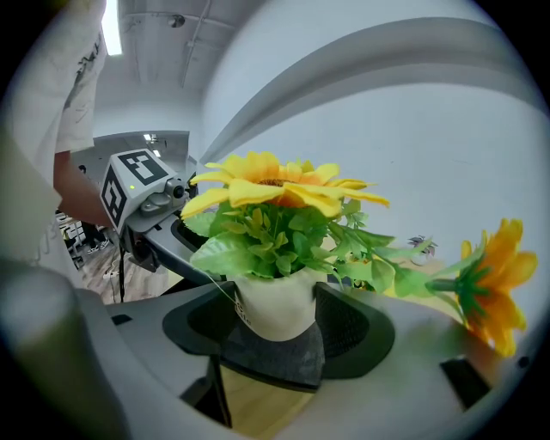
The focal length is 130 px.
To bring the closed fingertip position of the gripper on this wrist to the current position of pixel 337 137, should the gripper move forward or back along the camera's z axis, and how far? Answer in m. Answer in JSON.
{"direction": "forward", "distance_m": 0.354}

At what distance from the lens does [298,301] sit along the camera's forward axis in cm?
8.7

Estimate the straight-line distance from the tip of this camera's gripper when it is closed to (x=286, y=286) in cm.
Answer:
2.7

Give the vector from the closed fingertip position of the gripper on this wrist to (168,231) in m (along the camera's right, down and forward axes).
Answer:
(-0.116, -0.038, 0.019)

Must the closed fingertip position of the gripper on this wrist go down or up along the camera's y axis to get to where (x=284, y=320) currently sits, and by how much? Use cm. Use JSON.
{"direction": "down", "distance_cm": 2.6}

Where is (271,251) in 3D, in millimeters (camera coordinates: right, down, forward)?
(-3, 23, 91)

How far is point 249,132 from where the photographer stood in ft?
3.143

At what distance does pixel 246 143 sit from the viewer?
1.027m

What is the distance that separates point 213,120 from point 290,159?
1.305 metres

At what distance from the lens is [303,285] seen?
8.9 cm

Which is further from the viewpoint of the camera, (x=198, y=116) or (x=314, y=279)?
(x=198, y=116)

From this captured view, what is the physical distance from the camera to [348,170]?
460 millimetres

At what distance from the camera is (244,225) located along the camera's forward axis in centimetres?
9.1

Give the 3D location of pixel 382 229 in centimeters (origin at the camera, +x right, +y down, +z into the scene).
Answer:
(39.1, 3.7, 39.6)

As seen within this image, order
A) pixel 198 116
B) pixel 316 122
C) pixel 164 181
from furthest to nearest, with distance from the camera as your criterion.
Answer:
1. pixel 198 116
2. pixel 316 122
3. pixel 164 181

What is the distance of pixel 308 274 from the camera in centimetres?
9.3

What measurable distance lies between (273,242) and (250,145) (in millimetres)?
1103

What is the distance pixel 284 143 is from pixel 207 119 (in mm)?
1689

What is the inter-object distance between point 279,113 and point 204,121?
1.908 metres

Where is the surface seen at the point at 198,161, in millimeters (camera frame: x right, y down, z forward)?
(-1565, -1170, 2283)

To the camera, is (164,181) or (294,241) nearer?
(294,241)

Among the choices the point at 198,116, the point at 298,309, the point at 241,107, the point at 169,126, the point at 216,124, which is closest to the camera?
the point at 298,309

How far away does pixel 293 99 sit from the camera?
22.43 inches

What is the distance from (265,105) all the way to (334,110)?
49.7 cm

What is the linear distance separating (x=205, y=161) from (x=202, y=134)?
48.8 cm

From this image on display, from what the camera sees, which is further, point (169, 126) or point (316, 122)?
point (169, 126)

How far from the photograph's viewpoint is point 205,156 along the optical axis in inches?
75.56
